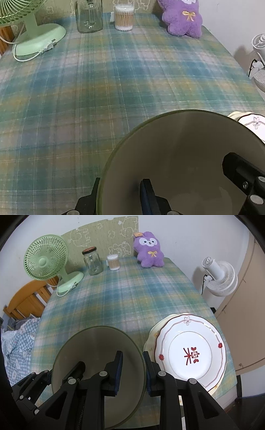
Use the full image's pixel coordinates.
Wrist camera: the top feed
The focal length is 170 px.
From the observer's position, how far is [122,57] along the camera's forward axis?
14.58 inches

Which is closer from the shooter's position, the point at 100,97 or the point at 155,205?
the point at 155,205

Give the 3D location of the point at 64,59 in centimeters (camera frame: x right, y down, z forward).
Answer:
(-15.4, -11.7, 35.9)

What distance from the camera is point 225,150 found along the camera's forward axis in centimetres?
11.8

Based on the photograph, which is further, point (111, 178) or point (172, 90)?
point (172, 90)

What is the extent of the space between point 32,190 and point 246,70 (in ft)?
3.67

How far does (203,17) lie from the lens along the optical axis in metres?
0.58

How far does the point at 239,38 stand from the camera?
0.66 metres

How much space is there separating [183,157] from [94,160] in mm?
132

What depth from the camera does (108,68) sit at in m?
0.34

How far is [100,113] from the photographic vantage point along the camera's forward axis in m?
0.27

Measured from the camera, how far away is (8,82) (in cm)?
30.9

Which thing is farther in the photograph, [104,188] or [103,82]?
[103,82]

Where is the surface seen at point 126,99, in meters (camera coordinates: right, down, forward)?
(-0.010, -0.014, 0.290)

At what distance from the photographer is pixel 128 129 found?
0.25 m

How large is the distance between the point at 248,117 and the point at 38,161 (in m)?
0.33

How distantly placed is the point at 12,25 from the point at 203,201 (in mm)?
728
